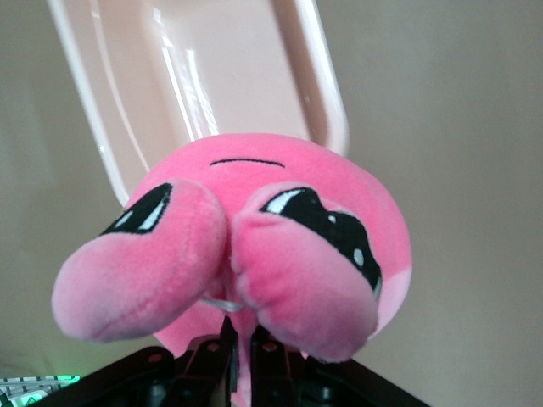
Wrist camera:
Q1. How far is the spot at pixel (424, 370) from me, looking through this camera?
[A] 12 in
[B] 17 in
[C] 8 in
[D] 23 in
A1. B

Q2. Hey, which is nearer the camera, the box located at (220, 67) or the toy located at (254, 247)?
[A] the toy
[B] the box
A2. A

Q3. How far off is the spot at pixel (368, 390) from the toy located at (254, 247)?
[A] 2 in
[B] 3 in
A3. A

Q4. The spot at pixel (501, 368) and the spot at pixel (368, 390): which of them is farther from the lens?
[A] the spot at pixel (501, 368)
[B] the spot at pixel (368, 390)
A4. A

